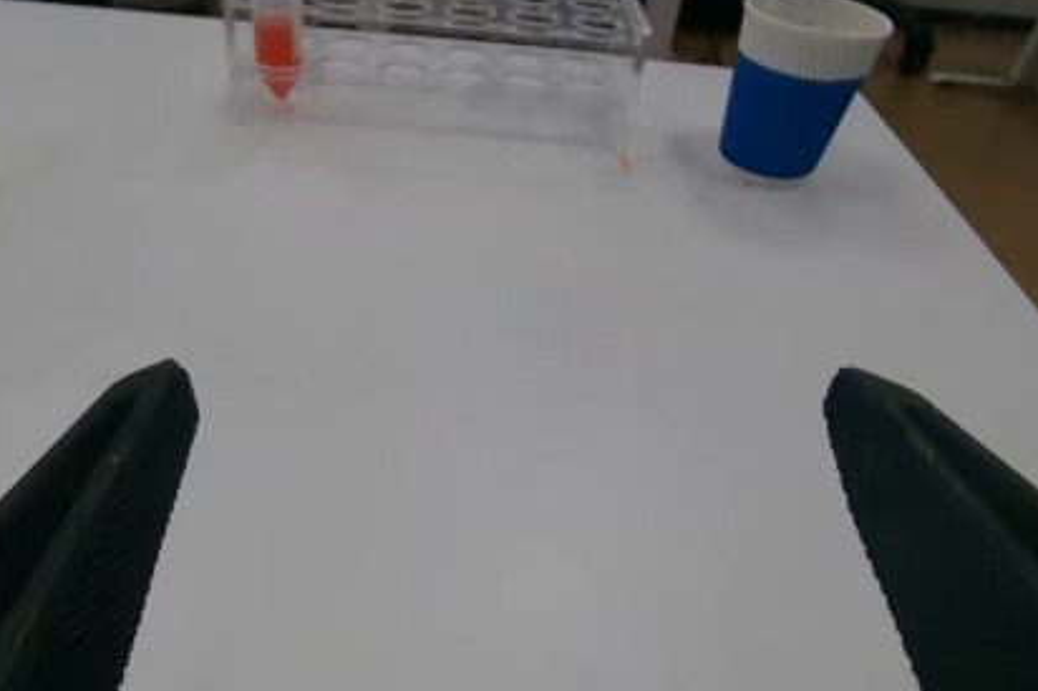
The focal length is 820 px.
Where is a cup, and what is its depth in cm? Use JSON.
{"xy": [817, 36], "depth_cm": 41.9}
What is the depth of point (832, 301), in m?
0.40
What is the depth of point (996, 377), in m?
0.37
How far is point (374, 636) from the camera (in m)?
0.25
